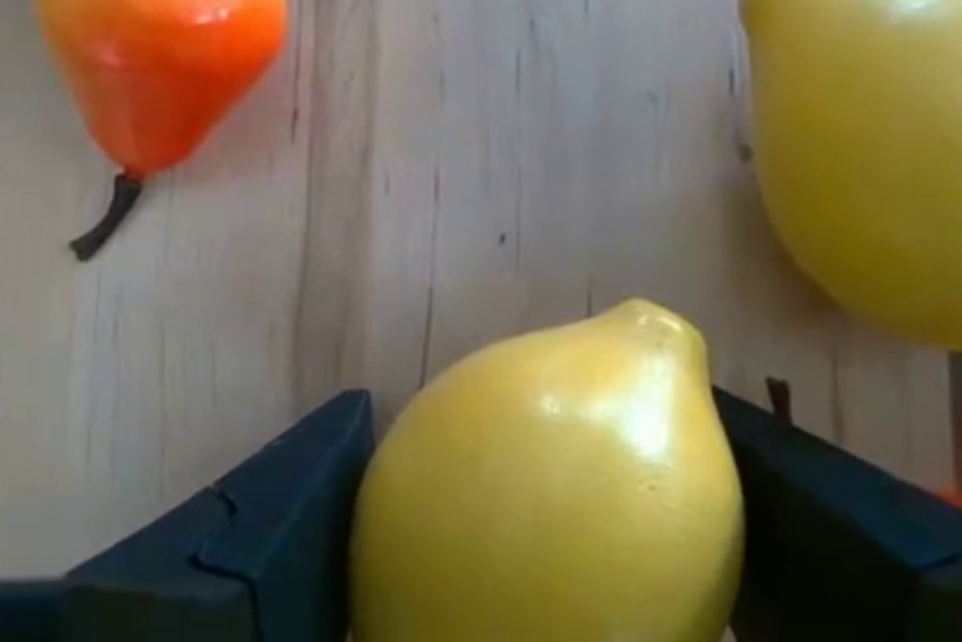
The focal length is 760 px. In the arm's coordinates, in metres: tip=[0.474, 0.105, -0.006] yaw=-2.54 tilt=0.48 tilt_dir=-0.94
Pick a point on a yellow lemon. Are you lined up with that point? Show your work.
Yellow lemon: pixel (549, 500)
Where the gripper would land: (539, 413)
Offset right in the image ≈ -0.003 m
Offset up in the image ≈ -0.006 m
Image right, in the arm's axes = (cos(yaw), sin(yaw)) = (cos(-2.54), sin(-2.54)) = (-0.824, -0.566)
Image up, in the arm's axes = (-sin(yaw), cos(yaw)) = (0.566, -0.824)
Move = offset right × image right + offset up × image up = -0.003 × (-0.824, -0.566) + (-0.006) × (0.566, -0.824) = (-0.001, 0.007) m
New position = tip + move = (0.474, 0.105) + (-0.001, 0.007) = (0.473, 0.112) m
Length of the move = √((-0.001)² + 0.007²) = 0.007 m
Lined up (within 0.02 m)? 0.007 < 0.02, so yes
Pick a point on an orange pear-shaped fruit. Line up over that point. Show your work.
Orange pear-shaped fruit: pixel (155, 5)
Where the gripper would land: (539, 413)
Offset right in the image ≈ -0.047 m
Offset up in the image ≈ 0.048 m
Image right, in the arm's axes = (cos(yaw), sin(yaw)) = (cos(-2.54), sin(-2.54)) = (-0.824, -0.566)
Image up, in the arm's axes = (-sin(yaw), cos(yaw)) = (0.566, -0.824)
Move = offset right × image right + offset up × image up = -0.047 × (-0.824, -0.566) + 0.048 × (0.566, -0.824) = (0.066, -0.013) m
New position = tip + move = (0.474, 0.105) + (0.066, -0.013) = (0.540, 0.092) m
Length of the move = √(0.066² + (-0.013)²) = 0.067 m
Already lined up (within 0.02 m)? 0.067 ≥ 0.02, so no
